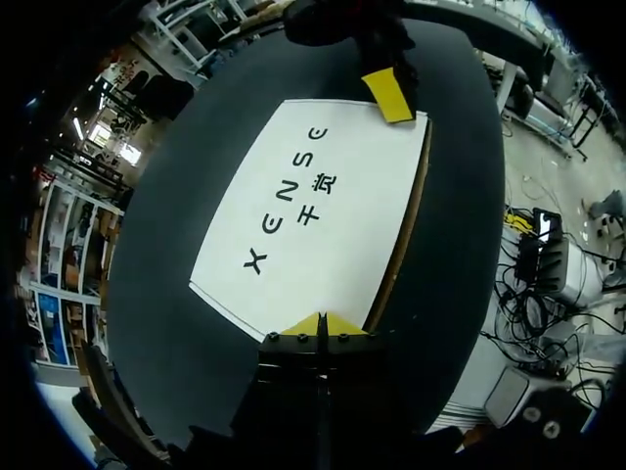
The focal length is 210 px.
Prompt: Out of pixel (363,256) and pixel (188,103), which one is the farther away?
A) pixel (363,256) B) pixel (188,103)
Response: B) pixel (188,103)

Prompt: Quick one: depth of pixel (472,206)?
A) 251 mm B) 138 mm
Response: B) 138 mm

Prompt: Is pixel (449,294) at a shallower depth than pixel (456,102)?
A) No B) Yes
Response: B) Yes

